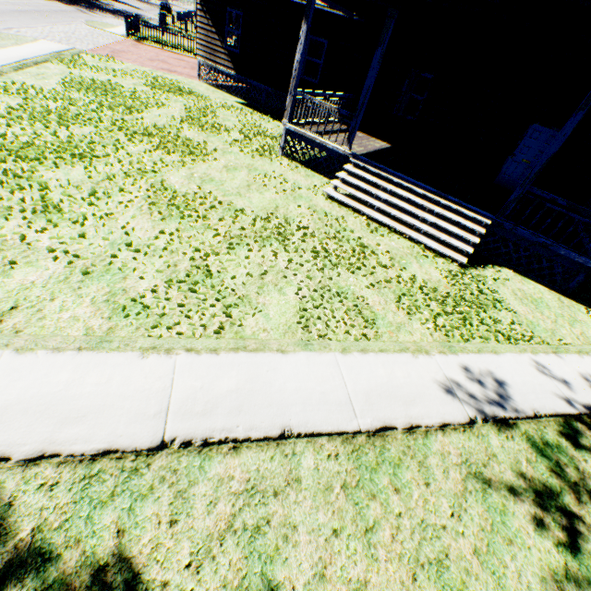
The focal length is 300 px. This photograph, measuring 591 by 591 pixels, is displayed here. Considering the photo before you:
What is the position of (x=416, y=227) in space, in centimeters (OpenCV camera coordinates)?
(375, -209, 912)

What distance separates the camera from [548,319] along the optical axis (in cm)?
694

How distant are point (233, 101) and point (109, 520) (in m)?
18.3

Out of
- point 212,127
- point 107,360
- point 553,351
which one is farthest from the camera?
point 212,127

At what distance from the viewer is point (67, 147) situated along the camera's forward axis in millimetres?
7258

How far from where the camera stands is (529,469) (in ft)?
12.5

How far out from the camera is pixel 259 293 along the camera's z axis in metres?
5.10

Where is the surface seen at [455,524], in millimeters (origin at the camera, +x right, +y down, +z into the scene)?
(1685, 2413, 3107)

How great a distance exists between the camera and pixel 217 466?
2963 mm

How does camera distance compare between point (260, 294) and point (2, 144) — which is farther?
point (2, 144)

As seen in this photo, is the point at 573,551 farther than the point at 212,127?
No

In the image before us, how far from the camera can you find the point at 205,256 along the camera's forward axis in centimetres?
553

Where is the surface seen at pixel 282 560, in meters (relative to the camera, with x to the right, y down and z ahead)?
(-0.12, 2.30, 2.56)

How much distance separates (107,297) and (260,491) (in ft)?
11.0

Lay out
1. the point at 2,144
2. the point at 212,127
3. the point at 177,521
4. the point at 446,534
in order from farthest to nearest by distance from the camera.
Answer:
the point at 212,127 → the point at 2,144 → the point at 446,534 → the point at 177,521

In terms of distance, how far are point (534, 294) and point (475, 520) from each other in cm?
675

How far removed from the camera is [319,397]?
151 inches

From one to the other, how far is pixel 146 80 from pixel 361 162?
1218 centimetres

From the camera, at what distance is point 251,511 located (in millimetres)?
2766

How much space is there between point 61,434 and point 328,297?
4140 millimetres

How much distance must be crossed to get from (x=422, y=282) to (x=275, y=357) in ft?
14.1

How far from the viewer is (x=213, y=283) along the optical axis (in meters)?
5.05

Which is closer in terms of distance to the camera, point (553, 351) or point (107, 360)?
point (107, 360)
